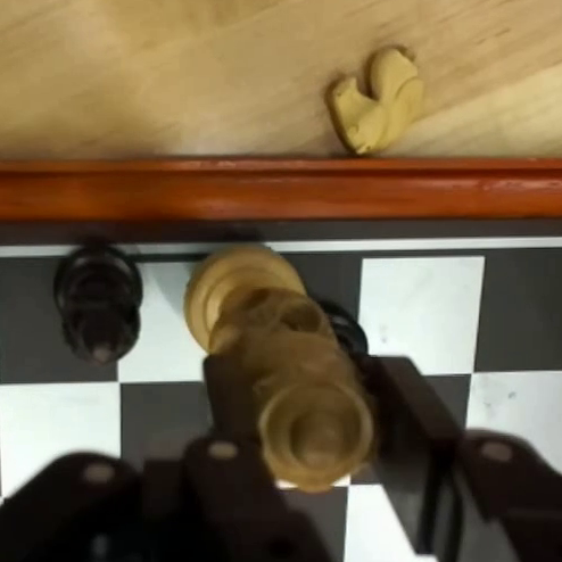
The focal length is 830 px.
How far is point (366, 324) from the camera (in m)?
0.27
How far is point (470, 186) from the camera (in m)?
0.27
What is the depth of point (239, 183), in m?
0.27
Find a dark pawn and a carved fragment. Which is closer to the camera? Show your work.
Dark pawn: pixel (98, 304), depth ≈ 21.5 cm
Carved fragment: pixel (379, 100), depth ≈ 26.8 cm
Comparison: 21.5 < 26.8
Closer: dark pawn
